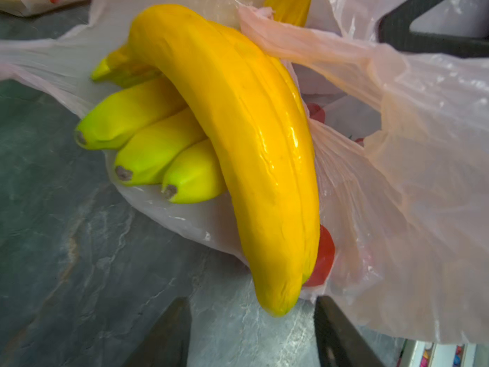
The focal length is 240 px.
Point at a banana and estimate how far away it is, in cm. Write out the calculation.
Location: (152, 148)
Endpoints: (140, 130), (171, 161)
Apparent size = √((171 - 140)² + (161 - 130)²) = 44 px
Real size ≈ 2.3 cm
Distance from the camera = focal length × real size / apparent size = 240 × 2.3 / 44 = 12.5 cm
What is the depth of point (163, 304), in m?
0.186
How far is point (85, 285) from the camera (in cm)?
18.0
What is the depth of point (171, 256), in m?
0.201
